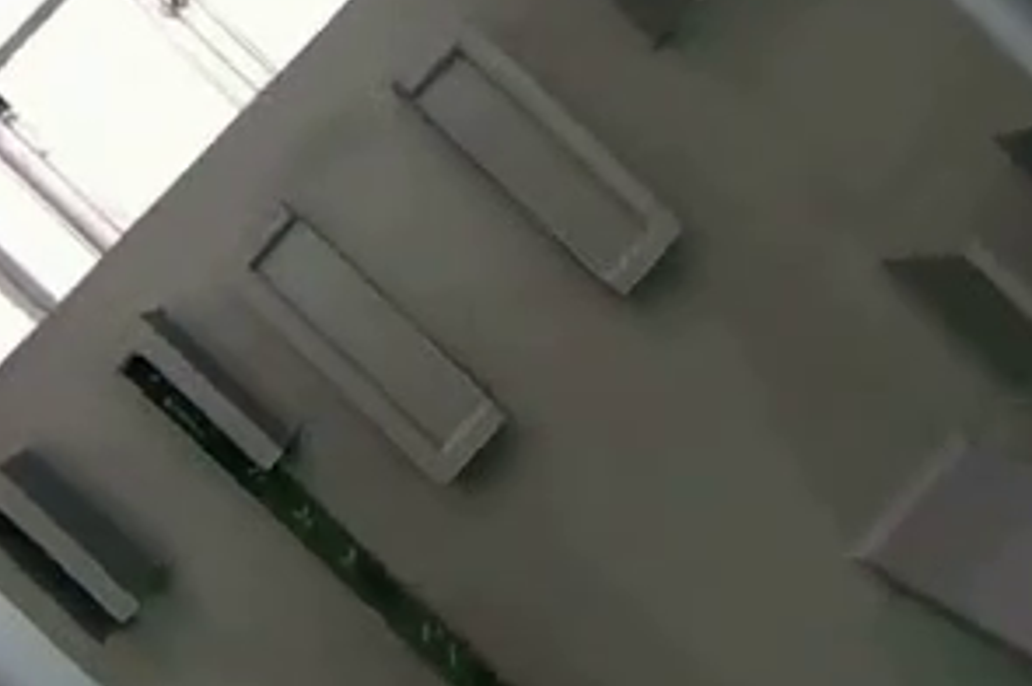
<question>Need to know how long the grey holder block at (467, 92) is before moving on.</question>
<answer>It's 55 mm long.</answer>
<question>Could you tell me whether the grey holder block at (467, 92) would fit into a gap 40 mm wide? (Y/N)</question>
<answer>Y</answer>
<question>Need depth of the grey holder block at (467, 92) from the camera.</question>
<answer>Somewhere near 255 mm.</answer>
